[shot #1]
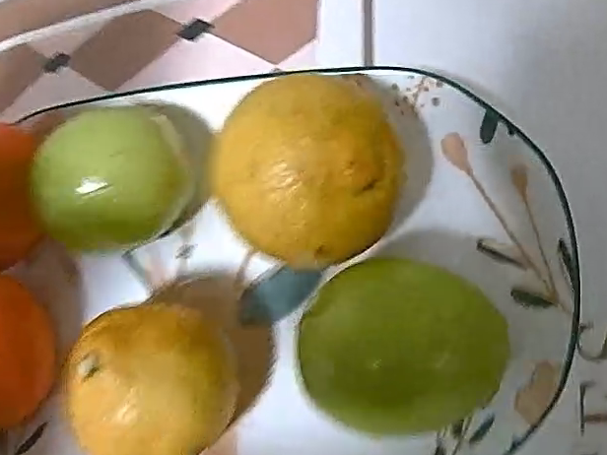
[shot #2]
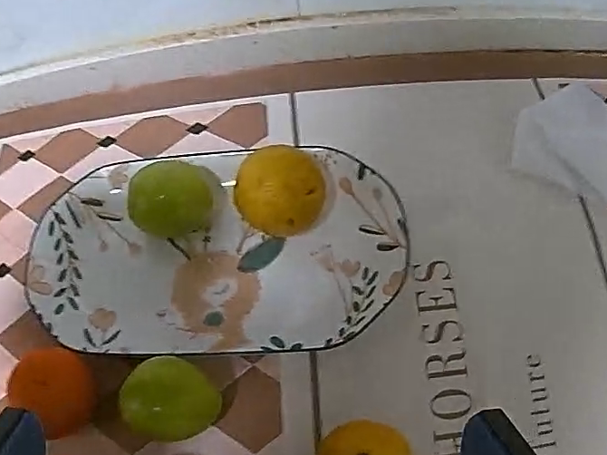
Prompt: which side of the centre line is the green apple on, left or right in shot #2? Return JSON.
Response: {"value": "left"}

